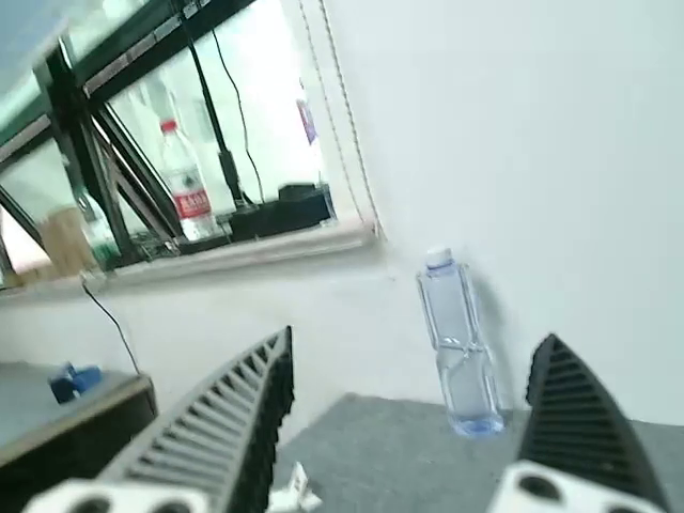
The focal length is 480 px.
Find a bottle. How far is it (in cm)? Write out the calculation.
Location: (462, 354)
Endpoints: (439, 252), (481, 433)
Span in pixels = √((481 - 439)² + (433 - 252)²) = 186 px
Actual span ≈ 21.5 cm
Depth = focal length · actual span / span in pixels = 480 · 21.5 / 186 = 55.5 cm
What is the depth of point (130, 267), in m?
1.063
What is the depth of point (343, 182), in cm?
65.8
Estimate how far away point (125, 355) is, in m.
1.204
